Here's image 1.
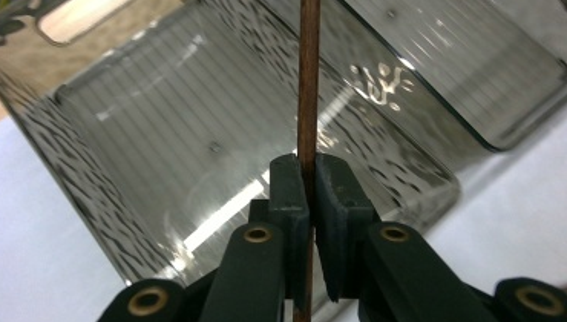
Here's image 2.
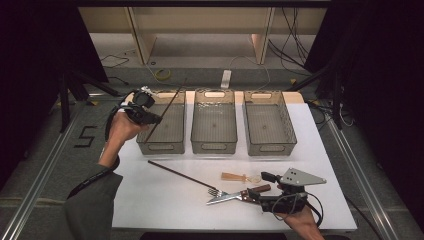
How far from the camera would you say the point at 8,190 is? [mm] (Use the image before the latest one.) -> 248 millimeters.
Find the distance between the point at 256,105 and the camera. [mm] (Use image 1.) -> 259 millimeters.
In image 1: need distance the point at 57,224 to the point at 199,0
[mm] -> 214 millimeters.
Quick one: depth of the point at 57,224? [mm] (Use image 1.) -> 240 millimeters.
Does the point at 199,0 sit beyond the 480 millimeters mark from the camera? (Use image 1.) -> No.
